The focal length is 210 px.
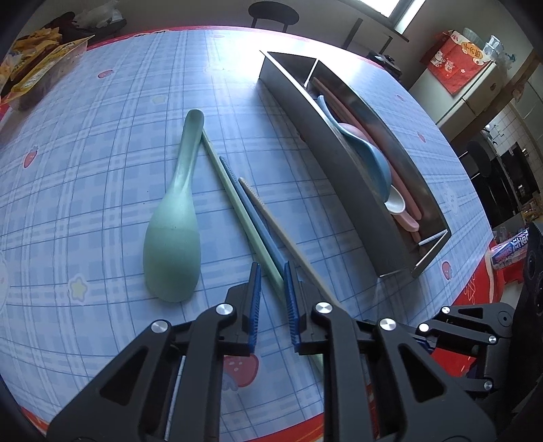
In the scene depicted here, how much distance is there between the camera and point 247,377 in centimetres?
10.0

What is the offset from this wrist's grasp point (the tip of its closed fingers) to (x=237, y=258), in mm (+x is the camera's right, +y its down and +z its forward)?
(-21, -9, 1)

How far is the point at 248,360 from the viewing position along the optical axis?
0.105m

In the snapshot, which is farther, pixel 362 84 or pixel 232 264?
pixel 362 84

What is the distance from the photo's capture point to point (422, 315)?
5.96 inches

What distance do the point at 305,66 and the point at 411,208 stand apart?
23.2 cm

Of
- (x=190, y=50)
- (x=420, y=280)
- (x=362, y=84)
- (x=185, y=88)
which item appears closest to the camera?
(x=420, y=280)

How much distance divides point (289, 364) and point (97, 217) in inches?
6.53

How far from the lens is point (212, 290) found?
0.388 feet

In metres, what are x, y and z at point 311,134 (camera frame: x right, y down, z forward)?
(0.037, -0.078, 0.181)

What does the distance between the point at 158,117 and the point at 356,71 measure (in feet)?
1.419

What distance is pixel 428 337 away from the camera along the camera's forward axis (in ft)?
0.308

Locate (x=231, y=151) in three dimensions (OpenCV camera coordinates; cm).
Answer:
(-3.3, -5.5, 16.5)

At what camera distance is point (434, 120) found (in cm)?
119.4

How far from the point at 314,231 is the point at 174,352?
0.124 meters

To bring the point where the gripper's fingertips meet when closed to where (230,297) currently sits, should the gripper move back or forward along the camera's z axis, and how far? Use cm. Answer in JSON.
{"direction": "back", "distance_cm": 4.2}

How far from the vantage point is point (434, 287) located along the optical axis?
17.0 centimetres

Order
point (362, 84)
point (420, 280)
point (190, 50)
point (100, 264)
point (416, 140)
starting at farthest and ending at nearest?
1. point (362, 84)
2. point (416, 140)
3. point (190, 50)
4. point (420, 280)
5. point (100, 264)

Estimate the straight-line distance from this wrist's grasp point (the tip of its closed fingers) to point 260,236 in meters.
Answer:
0.025

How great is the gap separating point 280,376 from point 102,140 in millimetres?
237

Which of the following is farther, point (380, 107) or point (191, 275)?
point (380, 107)

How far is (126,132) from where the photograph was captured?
0.145 meters

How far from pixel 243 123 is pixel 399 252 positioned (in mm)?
173

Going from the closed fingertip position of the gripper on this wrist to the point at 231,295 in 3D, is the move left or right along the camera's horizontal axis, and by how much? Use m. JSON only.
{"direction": "left", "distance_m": 0.018}

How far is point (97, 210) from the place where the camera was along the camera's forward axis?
4.44 inches

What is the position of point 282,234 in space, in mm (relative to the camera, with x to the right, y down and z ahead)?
(8, 11, 144)

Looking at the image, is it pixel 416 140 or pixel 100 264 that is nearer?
pixel 100 264
